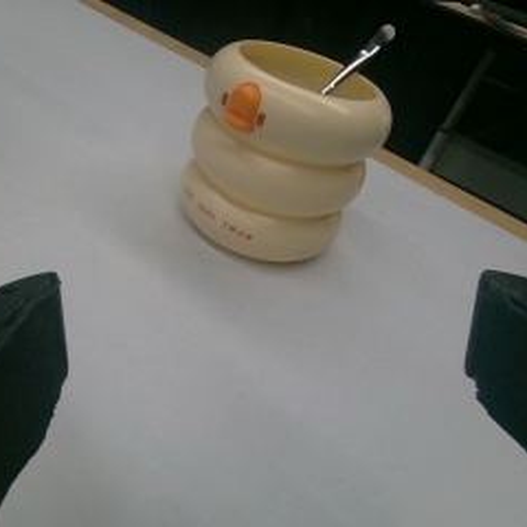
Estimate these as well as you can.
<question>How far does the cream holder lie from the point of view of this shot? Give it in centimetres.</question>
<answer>22.5 centimetres</answer>
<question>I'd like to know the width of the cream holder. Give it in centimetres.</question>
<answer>9.6 centimetres</answer>
